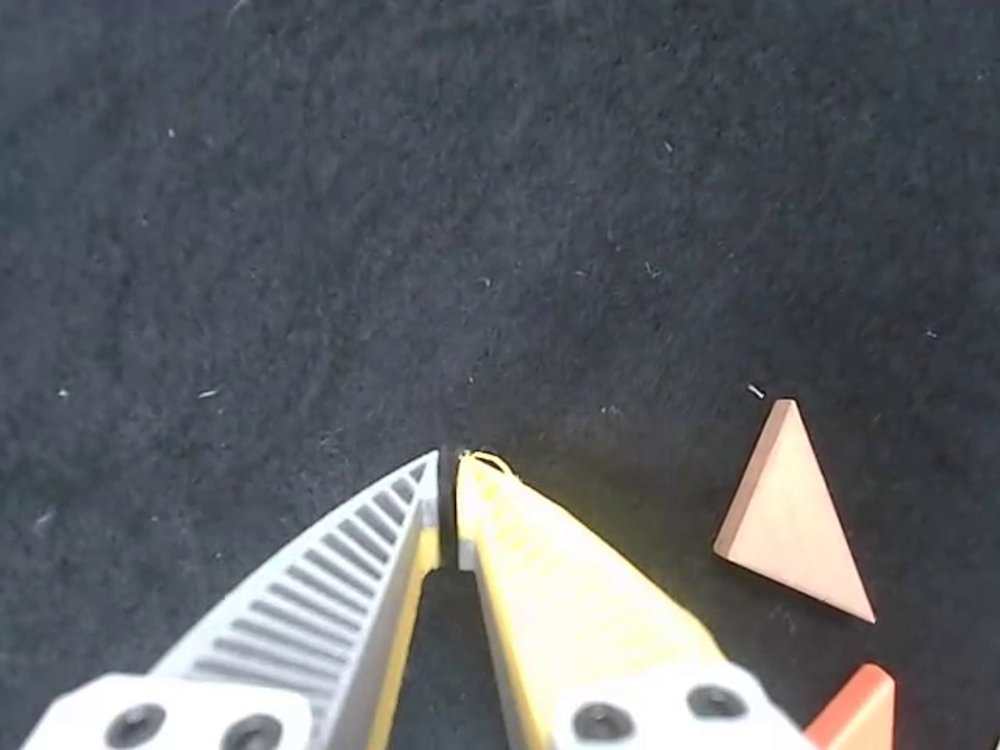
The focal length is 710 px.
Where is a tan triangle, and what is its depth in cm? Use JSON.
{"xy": [783, 532], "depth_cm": 14.5}
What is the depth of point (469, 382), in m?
0.146
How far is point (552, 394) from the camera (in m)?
0.147
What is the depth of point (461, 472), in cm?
13.1
